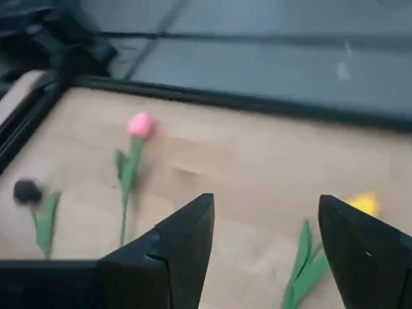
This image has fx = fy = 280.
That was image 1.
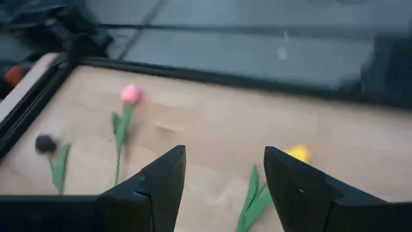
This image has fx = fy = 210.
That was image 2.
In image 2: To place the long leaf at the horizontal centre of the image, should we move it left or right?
Right.
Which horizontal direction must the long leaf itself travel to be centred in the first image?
Right.
